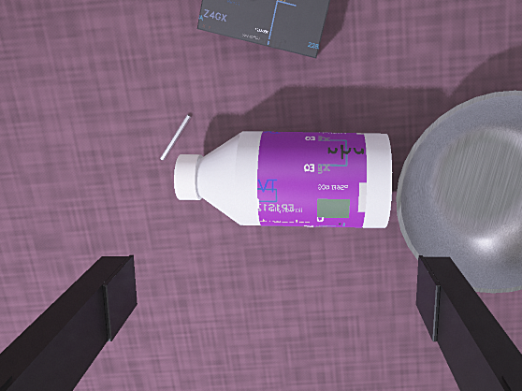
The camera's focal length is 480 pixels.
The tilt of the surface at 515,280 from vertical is 21 degrees.
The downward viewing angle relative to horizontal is 70 degrees.
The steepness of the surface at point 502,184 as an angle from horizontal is 0 degrees.
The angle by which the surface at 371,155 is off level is 46 degrees.
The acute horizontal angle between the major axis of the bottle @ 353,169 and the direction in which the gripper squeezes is 0 degrees.
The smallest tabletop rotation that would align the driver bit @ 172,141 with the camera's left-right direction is 57 degrees.
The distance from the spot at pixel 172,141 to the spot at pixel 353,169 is 136 mm.
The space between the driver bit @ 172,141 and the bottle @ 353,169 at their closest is 21 mm.
